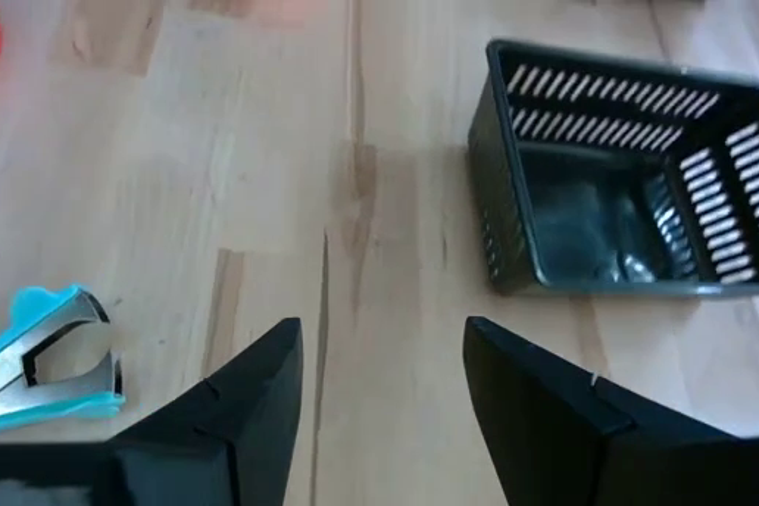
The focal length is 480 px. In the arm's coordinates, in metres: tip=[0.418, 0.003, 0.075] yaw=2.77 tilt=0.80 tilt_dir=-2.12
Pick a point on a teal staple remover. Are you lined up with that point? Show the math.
Teal staple remover: at (30, 366)
Spot straight below the gripper: (336, 400)
Offset right in the picture ≈ -0.105 m
Offset up in the picture ≈ 0.005 m
Picture right, in the arm's axes = (cos(yaw), sin(yaw)) = (cos(2.77), sin(2.77)) = (-0.932, 0.363)
Picture up, in the arm's axes = (-sin(yaw), cos(yaw)) = (-0.363, -0.932)
Move = offset right × picture right + offset up × picture up = -0.105 × (-0.932, 0.363) + 0.005 × (-0.363, -0.932) = (0.096, -0.043) m
Goal = tip + move = (0.418, 0.003) + (0.096, -0.043) = (0.514, -0.040) m
Distance to move = √(0.096² + (-0.043)²) = 0.105 m
Lined up (within 0.02 m)? 0.105 ≥ 0.02, so no
